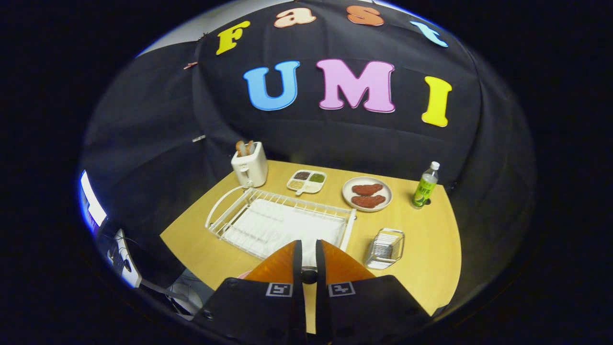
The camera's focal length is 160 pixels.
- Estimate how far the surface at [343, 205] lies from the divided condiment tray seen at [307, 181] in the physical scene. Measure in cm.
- 20.5 cm
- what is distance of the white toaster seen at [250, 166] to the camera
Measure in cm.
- 59.9 cm
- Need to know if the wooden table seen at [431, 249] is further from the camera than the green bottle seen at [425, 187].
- no
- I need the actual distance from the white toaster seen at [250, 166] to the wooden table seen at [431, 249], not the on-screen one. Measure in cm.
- 74.7 cm
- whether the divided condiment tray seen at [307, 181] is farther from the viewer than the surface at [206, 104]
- no
